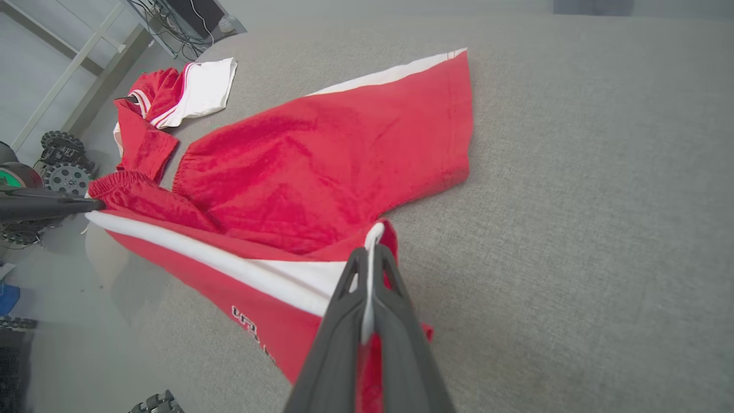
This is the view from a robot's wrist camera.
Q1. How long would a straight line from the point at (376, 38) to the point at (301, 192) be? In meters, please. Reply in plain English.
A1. Roughly 0.225m.

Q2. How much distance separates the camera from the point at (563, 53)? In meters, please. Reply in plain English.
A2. I'd estimate 0.232m.

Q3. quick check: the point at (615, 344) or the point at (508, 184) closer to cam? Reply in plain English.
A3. That would be the point at (615, 344).

